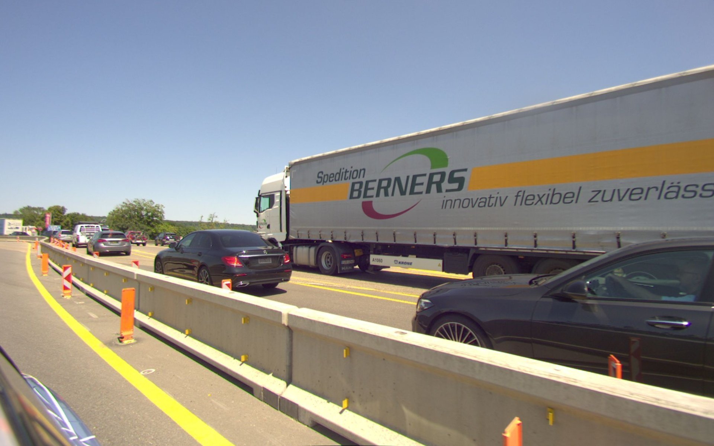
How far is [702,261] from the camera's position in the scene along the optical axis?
2.79 m

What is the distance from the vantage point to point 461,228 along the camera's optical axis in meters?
8.70

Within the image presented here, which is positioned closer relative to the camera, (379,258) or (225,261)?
(225,261)

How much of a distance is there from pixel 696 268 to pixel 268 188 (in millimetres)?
14008

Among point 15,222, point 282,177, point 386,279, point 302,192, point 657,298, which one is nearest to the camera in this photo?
point 657,298

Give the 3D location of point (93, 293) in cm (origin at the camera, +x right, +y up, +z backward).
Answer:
(-571, -154, -822)

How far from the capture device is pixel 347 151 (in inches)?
457

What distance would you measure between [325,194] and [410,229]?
3629 millimetres

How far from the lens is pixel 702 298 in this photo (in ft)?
8.81

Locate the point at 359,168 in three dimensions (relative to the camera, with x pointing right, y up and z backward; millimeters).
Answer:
(253, 1564, -11172)

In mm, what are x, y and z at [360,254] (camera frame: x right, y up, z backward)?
(270, -997, -11575)

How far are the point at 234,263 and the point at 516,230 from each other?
232 inches

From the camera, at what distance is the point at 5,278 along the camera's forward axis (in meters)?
11.6

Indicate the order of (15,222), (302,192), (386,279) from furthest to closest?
(15,222) > (302,192) > (386,279)

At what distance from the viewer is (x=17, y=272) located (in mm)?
13335

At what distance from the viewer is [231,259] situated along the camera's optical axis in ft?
25.1

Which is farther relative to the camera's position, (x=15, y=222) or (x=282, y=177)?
(x=15, y=222)

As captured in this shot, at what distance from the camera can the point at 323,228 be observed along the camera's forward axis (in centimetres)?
1229

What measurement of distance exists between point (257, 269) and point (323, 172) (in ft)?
17.4

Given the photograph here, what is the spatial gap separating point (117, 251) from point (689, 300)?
929 inches

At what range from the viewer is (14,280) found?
1119cm

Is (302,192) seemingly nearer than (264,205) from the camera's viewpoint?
Yes

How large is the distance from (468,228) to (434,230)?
0.93 metres
